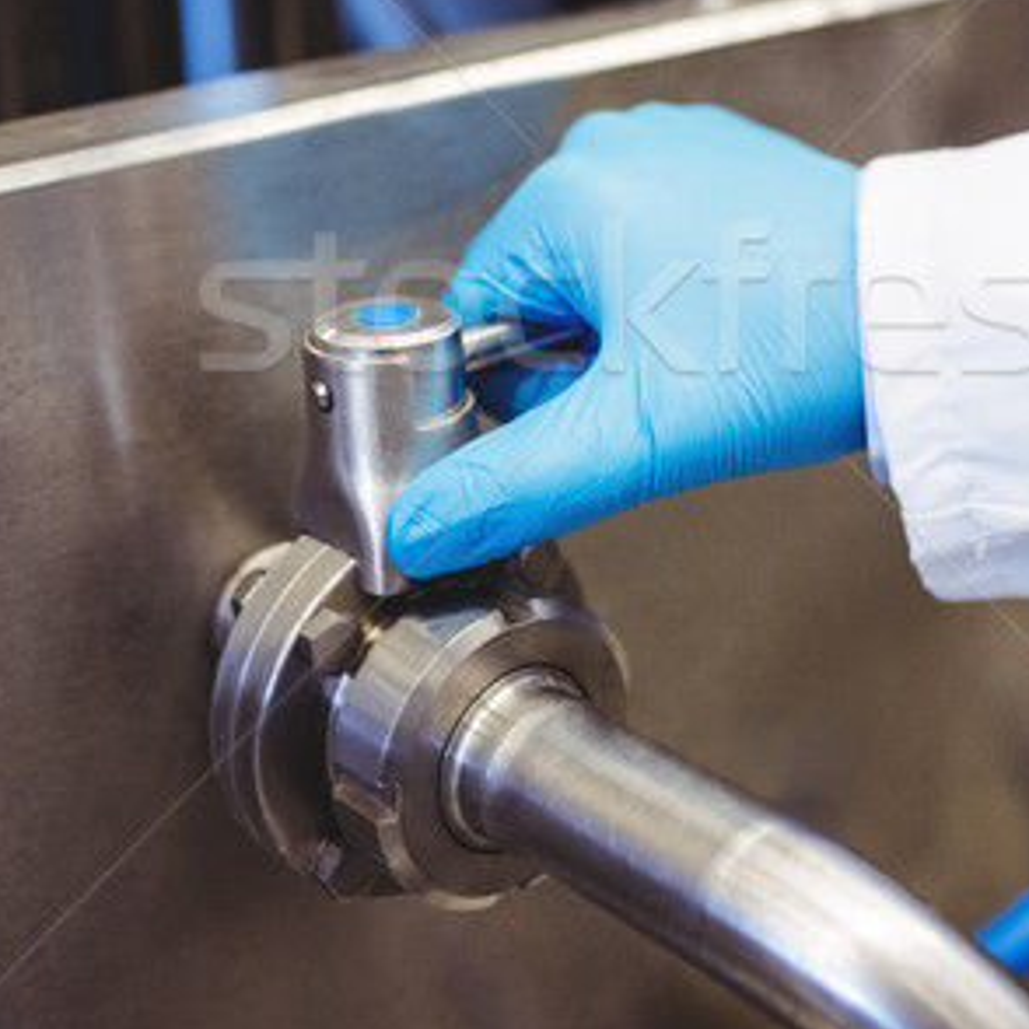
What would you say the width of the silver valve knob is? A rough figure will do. 4 cm.
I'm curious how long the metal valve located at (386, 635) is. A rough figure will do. 15 cm.
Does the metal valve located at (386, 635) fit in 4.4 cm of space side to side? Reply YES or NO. NO.
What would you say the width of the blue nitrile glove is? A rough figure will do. 11 cm.
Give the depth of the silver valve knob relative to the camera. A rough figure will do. 70 cm.
